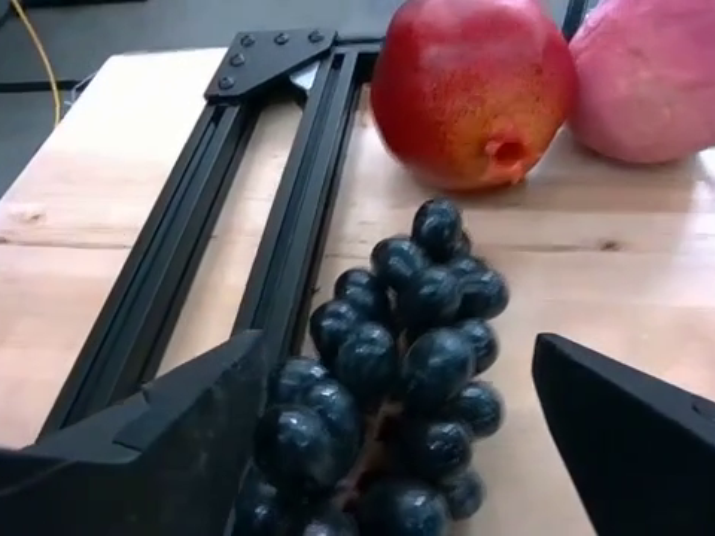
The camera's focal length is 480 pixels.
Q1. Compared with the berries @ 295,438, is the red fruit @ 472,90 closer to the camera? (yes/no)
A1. No

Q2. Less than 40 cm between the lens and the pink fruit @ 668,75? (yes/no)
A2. Yes

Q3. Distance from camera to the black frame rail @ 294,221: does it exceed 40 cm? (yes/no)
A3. No

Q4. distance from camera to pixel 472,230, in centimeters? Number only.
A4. 20.5

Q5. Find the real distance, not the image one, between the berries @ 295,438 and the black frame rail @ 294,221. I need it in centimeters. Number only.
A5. 10.8

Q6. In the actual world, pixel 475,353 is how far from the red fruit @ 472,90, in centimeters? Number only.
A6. 9.4

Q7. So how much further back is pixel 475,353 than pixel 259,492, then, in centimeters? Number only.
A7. 2.2

